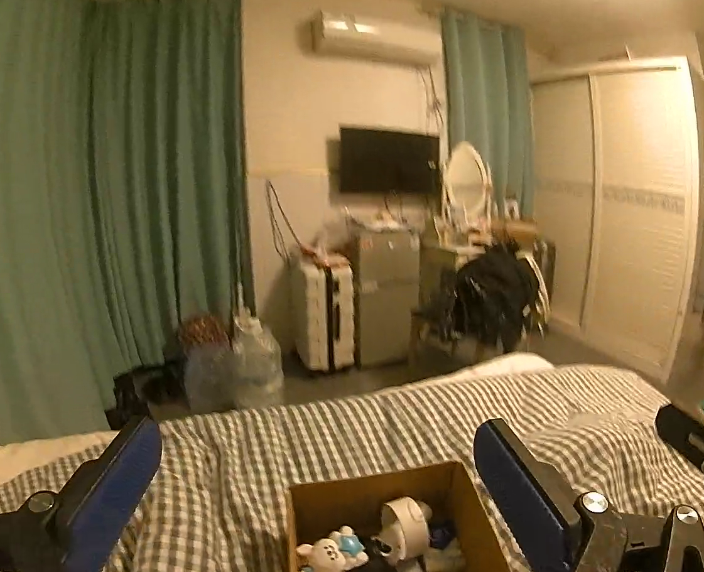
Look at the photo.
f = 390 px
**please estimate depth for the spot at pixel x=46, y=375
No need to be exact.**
99 centimetres.

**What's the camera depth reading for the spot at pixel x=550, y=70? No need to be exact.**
245 centimetres.

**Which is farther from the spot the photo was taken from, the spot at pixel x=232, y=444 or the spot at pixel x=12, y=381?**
The spot at pixel x=12, y=381.

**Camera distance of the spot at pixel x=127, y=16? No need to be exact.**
163 centimetres.

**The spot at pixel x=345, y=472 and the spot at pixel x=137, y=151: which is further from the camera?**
The spot at pixel x=137, y=151.

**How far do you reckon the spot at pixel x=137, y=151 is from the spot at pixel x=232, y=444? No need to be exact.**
202 centimetres.

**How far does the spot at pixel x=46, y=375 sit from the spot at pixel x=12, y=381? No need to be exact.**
25 centimetres.

